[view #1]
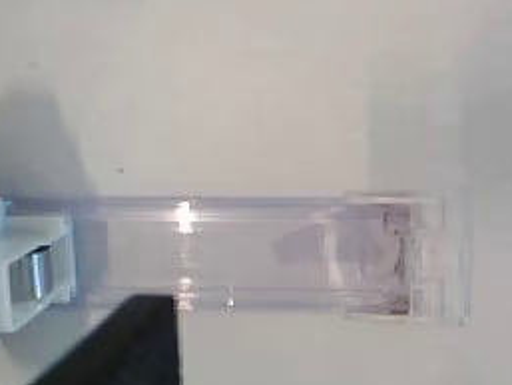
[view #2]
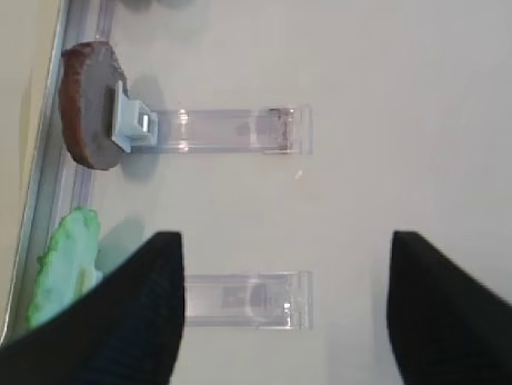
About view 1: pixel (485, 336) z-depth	28.9 cm
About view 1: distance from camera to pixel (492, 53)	27.2 cm
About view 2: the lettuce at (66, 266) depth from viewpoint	32.8 cm
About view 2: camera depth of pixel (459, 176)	39.4 cm
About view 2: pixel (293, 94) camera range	42.2 cm
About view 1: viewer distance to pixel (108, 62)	29.3 cm
